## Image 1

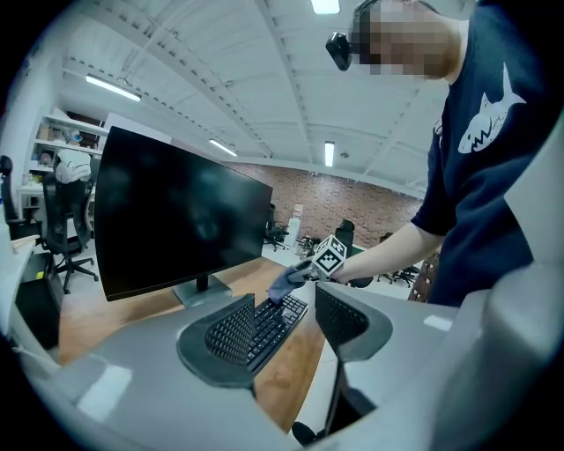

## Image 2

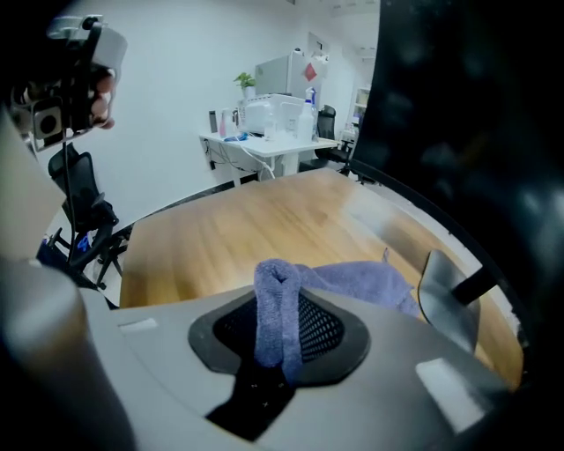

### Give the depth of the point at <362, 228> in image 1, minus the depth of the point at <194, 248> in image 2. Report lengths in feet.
11.6 feet

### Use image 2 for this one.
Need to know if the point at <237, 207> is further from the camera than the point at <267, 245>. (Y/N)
Y

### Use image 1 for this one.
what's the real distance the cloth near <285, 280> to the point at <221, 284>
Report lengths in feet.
about 0.9 feet

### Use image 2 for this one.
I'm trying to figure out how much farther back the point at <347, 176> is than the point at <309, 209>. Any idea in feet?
about 3.5 feet

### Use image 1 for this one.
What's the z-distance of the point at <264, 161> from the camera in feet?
about 14.9 feet

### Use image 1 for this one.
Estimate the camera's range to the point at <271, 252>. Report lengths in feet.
about 10.1 feet

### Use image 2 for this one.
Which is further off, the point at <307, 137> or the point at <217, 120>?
the point at <217, 120>

